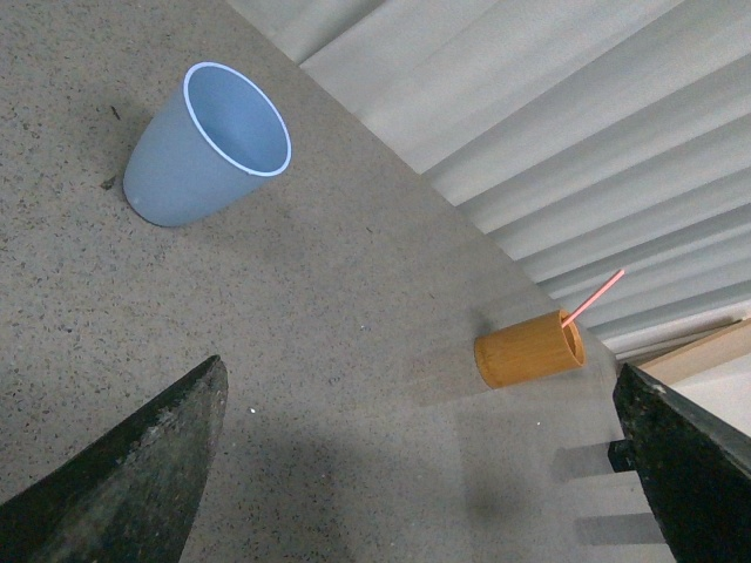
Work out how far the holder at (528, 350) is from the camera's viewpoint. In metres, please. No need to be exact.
0.61m
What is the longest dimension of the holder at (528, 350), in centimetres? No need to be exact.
14cm
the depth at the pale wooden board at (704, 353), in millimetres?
1074mm
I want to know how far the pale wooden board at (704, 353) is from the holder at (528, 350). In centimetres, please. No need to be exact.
74cm
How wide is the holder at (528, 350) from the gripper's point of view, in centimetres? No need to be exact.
7cm
